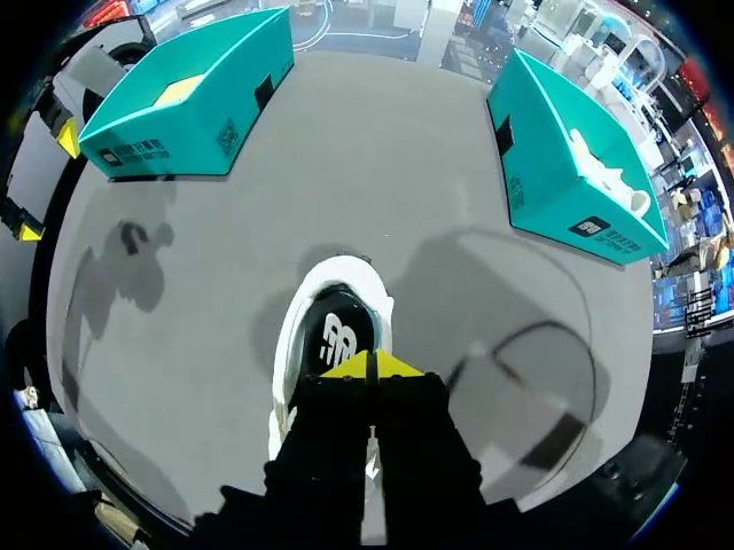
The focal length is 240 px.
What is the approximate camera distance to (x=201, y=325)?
0.23 metres

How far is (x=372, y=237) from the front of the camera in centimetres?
27.3

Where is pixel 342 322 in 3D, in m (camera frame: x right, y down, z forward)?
(-0.021, 0.041, 0.168)

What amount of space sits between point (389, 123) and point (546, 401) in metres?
0.47

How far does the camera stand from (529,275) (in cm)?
28.2

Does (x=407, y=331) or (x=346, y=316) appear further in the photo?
(x=407, y=331)

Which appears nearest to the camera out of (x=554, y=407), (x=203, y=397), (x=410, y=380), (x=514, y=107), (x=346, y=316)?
(x=410, y=380)

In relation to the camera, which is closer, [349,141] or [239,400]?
[239,400]

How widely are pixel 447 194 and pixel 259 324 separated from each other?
0.906ft

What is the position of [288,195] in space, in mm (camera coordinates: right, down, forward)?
(-102, -84, 277)

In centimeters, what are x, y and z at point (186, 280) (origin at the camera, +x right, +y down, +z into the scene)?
(-23.1, 2.0, 23.8)

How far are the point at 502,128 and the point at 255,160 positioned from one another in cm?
38.4

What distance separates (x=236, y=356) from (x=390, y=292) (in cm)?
18.7

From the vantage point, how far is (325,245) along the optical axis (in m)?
0.27

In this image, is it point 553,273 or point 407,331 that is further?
point 553,273

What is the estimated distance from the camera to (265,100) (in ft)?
1.00

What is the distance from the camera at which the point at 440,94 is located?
0.35m

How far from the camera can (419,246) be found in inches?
10.85

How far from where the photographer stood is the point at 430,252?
0.28 metres

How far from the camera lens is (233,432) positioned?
0.20 m

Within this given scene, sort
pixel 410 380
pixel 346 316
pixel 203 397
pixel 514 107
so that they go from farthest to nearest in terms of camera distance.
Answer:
pixel 514 107
pixel 203 397
pixel 346 316
pixel 410 380

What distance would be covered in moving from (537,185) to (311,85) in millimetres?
388

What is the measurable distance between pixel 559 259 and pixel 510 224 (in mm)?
107
